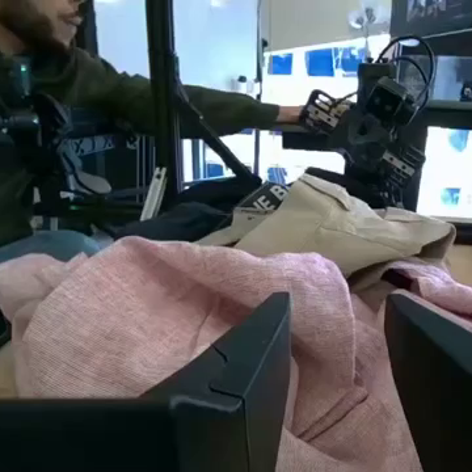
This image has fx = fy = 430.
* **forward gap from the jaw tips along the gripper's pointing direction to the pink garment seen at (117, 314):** 10.5 centimeters.
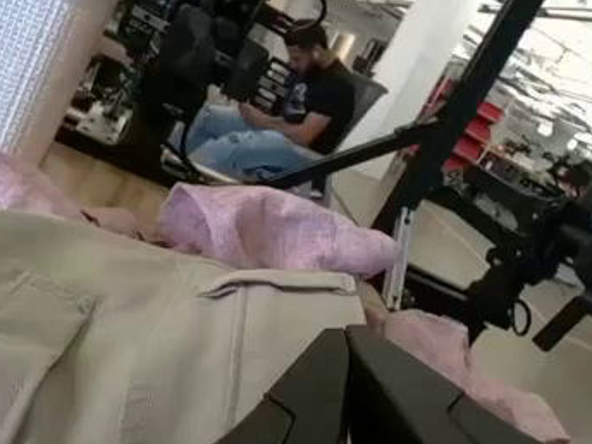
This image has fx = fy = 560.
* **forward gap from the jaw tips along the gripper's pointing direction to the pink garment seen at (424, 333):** 26.4 centimeters.
